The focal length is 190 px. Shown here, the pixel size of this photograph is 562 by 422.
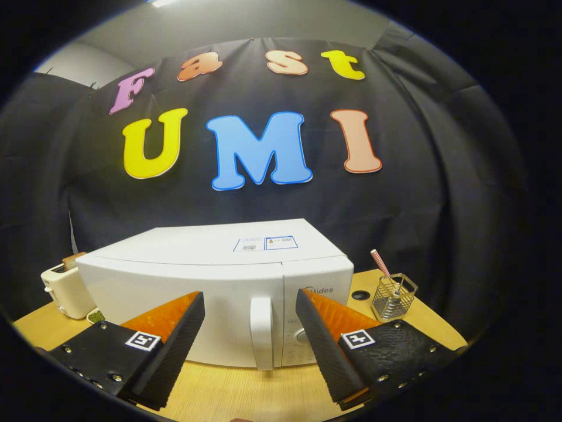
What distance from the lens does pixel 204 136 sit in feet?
1.91

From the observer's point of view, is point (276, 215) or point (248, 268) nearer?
point (248, 268)

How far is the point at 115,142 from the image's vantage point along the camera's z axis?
554mm

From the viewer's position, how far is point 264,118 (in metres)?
0.59

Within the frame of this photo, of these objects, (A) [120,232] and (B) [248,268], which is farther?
(A) [120,232]

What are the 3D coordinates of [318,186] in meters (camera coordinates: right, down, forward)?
(0.122, -0.092, 0.611)

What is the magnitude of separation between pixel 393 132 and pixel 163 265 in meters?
0.82

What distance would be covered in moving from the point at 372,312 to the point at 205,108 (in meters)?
0.90

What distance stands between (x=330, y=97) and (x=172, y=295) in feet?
2.64

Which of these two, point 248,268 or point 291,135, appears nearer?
point 248,268

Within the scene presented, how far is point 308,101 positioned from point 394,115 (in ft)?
1.19

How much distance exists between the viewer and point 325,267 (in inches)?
6.64

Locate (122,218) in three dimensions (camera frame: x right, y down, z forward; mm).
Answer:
(-631, 27, 580)

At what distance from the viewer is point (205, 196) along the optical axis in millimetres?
598

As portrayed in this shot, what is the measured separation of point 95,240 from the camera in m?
0.57

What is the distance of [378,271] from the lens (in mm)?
591

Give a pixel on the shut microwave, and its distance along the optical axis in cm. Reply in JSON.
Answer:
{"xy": [199, 275], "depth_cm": 15.9}

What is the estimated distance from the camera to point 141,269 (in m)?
0.16
